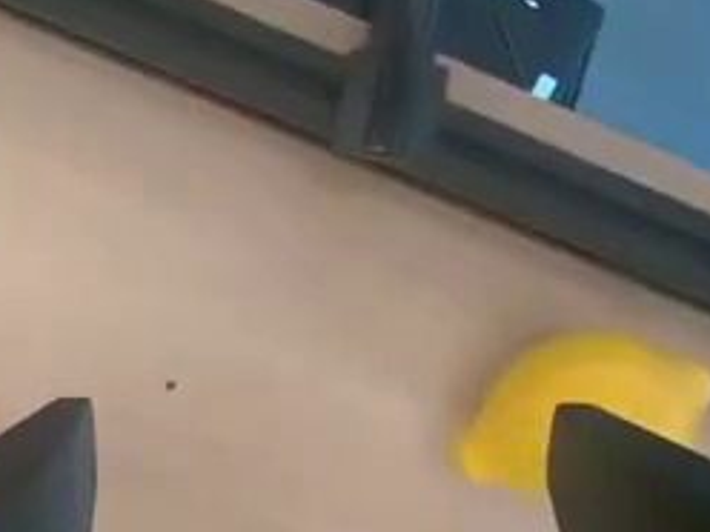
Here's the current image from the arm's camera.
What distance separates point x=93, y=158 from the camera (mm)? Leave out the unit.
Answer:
249
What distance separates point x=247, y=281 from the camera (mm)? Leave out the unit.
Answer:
253
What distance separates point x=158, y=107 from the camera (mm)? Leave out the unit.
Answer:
254
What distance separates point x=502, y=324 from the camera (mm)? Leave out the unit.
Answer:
264
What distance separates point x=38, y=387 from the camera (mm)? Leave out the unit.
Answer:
240
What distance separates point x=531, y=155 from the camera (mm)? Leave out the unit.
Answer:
250
